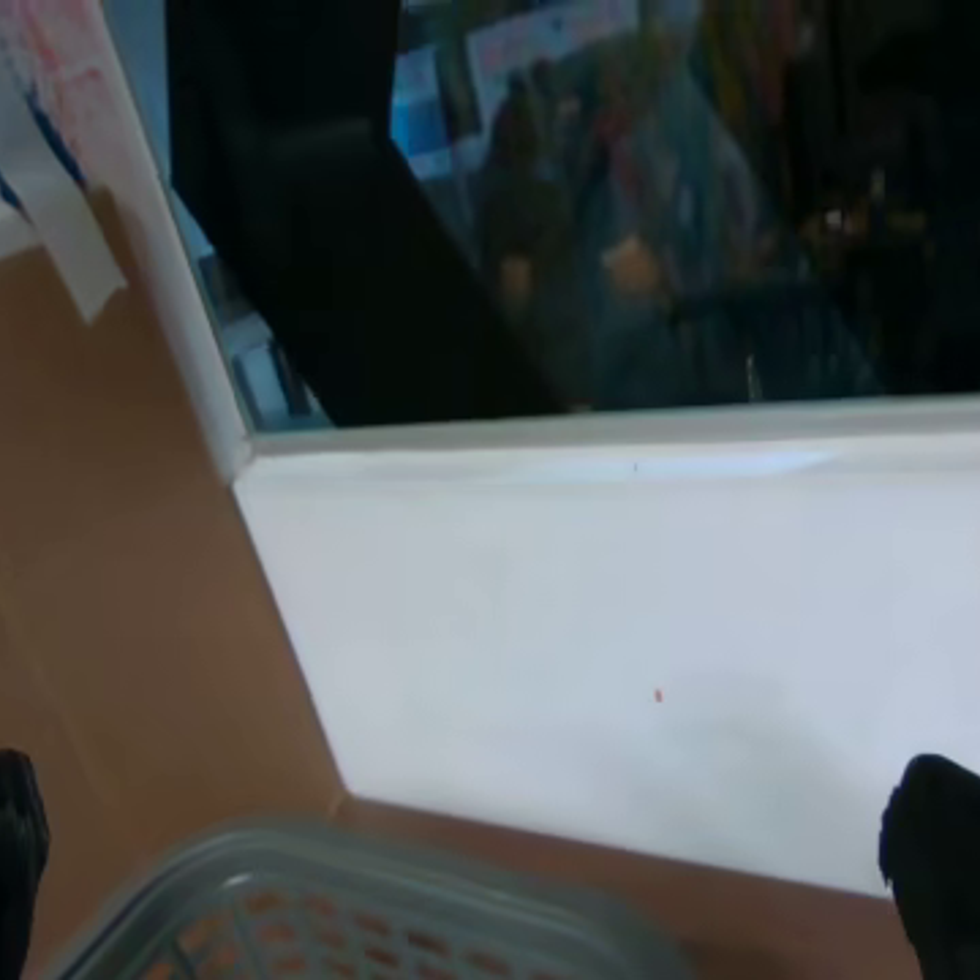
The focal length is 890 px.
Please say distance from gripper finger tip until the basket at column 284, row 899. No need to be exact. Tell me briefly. About 0.42 metres.
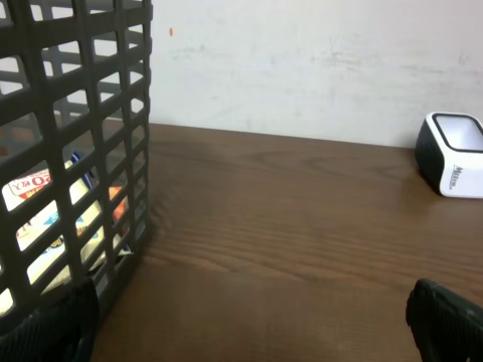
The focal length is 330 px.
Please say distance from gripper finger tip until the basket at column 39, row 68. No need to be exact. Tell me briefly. About 0.12 metres.
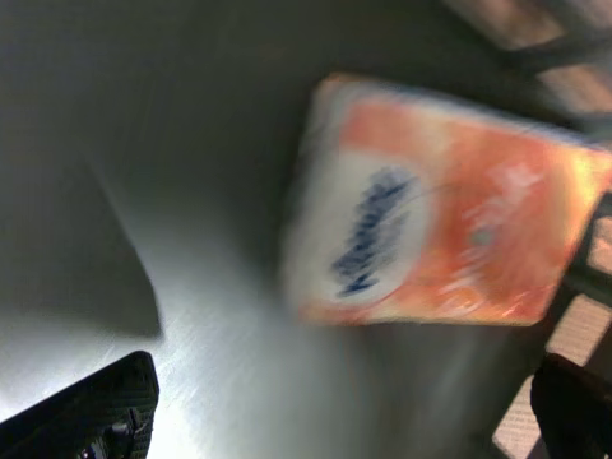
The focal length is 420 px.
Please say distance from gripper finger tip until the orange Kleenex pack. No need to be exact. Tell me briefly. About 0.05 metres.
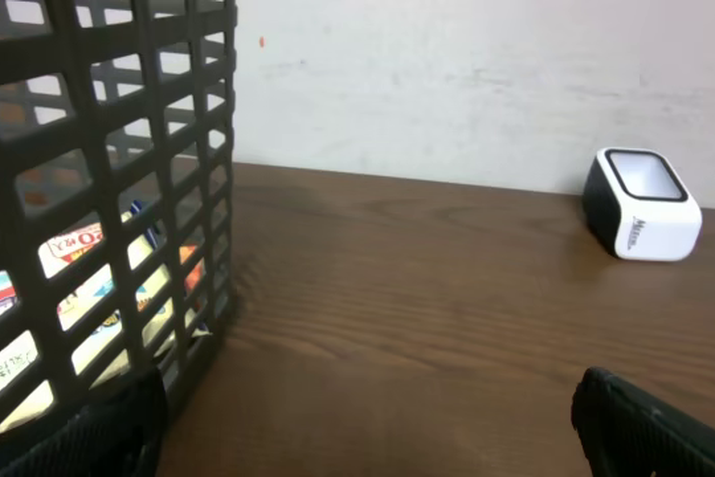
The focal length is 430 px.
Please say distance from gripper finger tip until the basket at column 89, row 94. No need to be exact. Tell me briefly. About 0.12 metres.
